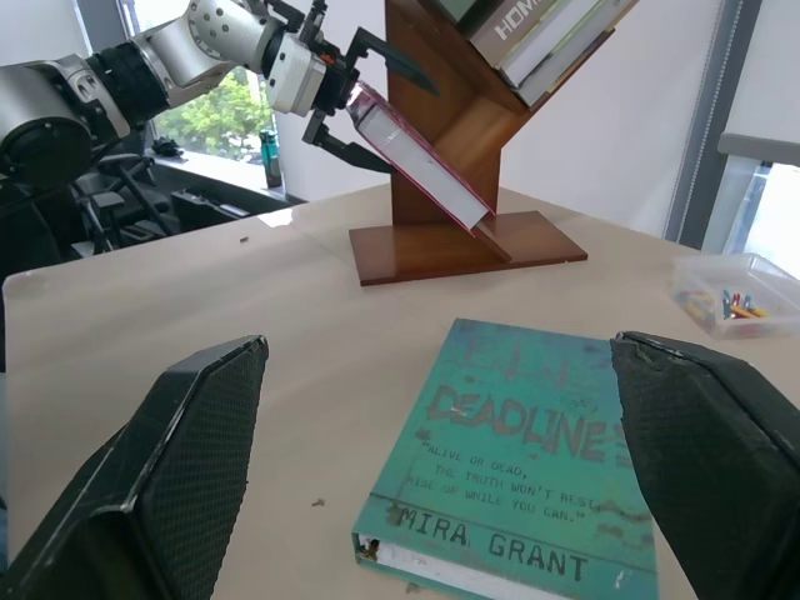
(1) The book: how wide, in m?
Solution: The book: about 0.033 metres.
(2) Compute the real length of the book. (in m)
Solution: It's about 0.161 metres long.
